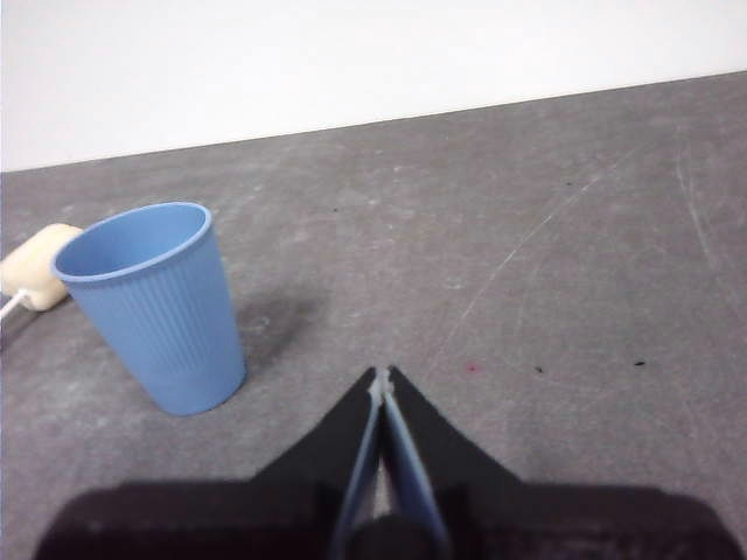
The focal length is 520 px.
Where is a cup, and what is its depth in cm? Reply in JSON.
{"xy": [144, 273], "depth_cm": 24.9}
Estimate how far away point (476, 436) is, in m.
0.261
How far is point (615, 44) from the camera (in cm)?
65.2
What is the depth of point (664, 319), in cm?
30.6
